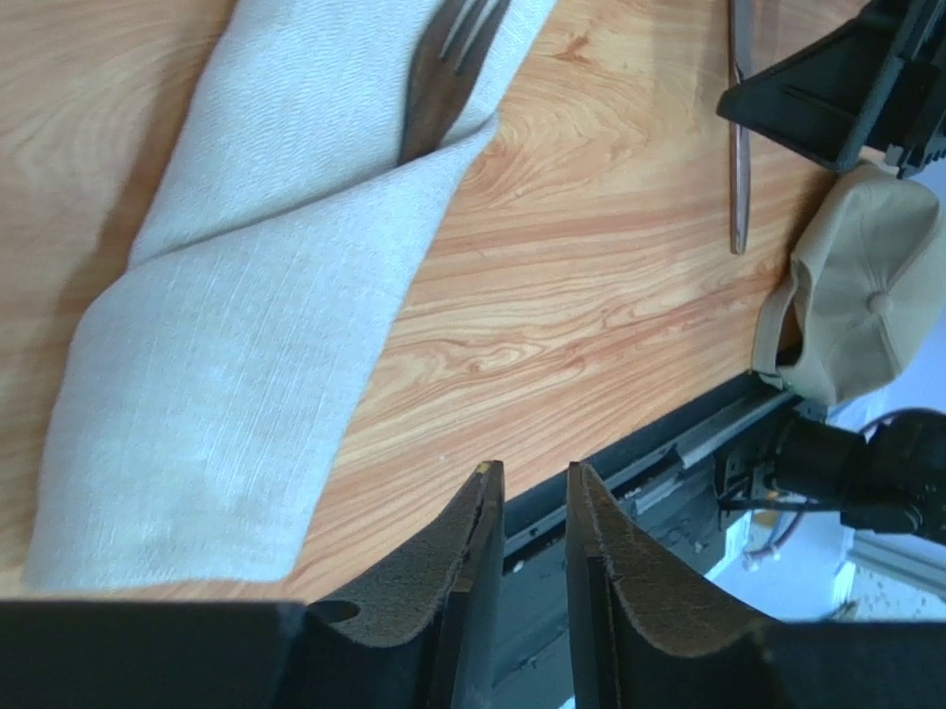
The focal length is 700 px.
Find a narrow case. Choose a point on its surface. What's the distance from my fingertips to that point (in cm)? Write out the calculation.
Where the fingertips would meet: pixel (535, 479), depth ~ 14.9 cm
Narrow case: pixel (256, 320), depth ~ 19.7 cm
Forward = object depth - fingertip depth = 19.7 - 14.9 = 4.8 cm
Right of the fingertips ~ -8.0 cm
Down from the fingertips ~ -3.9 cm
Total distance = sqrt(forward**2 + right**2 + down**2) = sqrt(4.8**2 + (-8.0)**2 + (-3.9)**2) = 10.1 cm
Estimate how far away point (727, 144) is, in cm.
41.4
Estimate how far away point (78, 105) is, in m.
0.17
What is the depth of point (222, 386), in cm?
19.5
